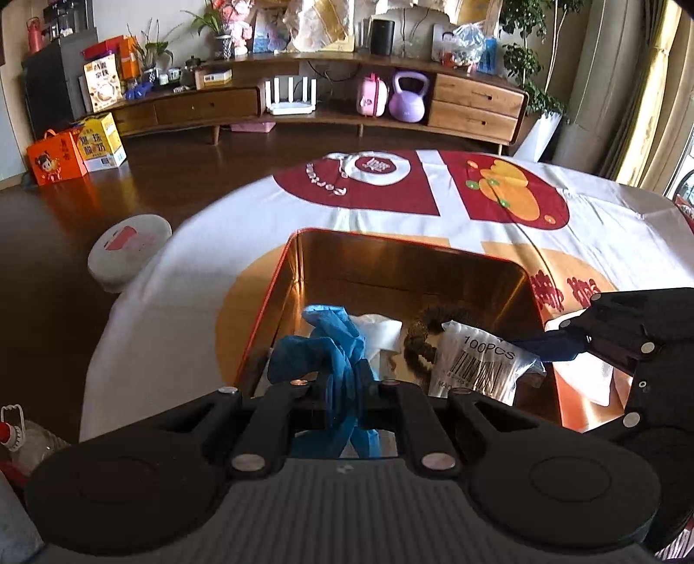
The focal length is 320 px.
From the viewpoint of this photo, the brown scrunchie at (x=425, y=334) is 23.1 centimetres away.
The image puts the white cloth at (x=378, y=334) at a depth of 20.6 centimetres.
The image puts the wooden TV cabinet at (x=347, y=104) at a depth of 155.6 centimetres.
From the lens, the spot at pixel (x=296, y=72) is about 137.7 centimetres away.
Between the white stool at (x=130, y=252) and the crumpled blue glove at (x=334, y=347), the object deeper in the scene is the white stool.
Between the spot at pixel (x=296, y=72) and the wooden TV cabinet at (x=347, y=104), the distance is 33.6 centimetres.
